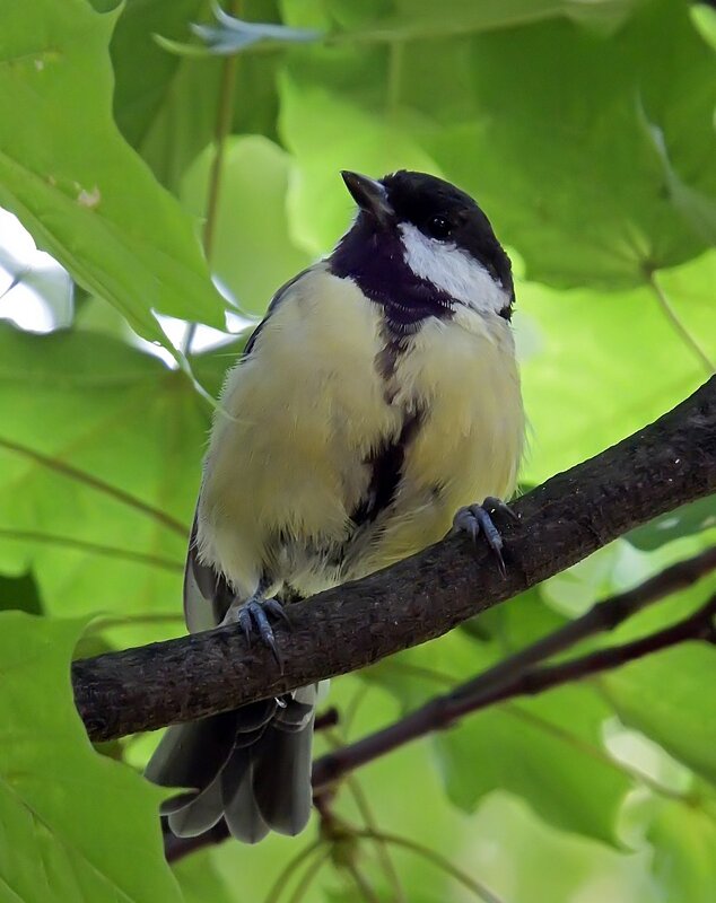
The estimated width of the bird is 0.059 m.
Relative to the camera, the thick brown branch seen at column 411, row 586 sits at a depth of 0.309 m.
The camera is separated from the bird by 0.375 m.
Measured in 3D, the distance from the thick brown branch seen at column 411, row 586 to the bird seen at column 345, row 463 is 0.069 m.
